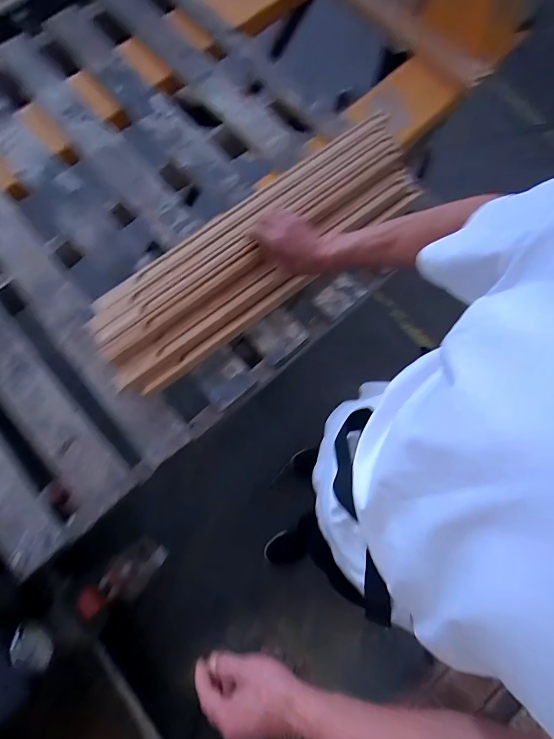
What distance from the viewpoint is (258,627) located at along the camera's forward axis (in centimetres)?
147.1

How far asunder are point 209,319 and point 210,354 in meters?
0.068

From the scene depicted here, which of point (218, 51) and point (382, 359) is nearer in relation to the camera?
point (218, 51)

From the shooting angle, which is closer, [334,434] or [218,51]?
[334,434]

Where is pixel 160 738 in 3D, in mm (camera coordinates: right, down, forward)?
(-315, 995, 958)

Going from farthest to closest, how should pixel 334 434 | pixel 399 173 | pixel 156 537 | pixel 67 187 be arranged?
pixel 156 537 > pixel 67 187 > pixel 399 173 > pixel 334 434

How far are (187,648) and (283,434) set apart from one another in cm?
96.0

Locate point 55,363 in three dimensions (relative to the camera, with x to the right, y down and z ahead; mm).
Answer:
(-425, -10, 692)

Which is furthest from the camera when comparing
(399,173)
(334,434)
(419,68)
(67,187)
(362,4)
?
(362,4)

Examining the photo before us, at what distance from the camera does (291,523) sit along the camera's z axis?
181.2 cm

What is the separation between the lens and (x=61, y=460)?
2.091 feet

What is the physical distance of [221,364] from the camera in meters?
0.691

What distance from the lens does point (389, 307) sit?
5.287 ft

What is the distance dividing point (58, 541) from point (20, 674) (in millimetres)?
179

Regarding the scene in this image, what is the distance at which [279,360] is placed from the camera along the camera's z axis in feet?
2.342

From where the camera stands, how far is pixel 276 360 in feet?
2.339

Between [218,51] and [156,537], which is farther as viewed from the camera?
[156,537]

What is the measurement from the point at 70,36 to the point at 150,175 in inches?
17.11

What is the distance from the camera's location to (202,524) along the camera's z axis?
1.622 m

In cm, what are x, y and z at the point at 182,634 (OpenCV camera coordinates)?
(-34.2, 96.2, 129.5)

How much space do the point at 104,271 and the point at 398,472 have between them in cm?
71.8

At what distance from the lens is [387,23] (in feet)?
3.521

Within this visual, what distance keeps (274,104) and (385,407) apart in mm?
846
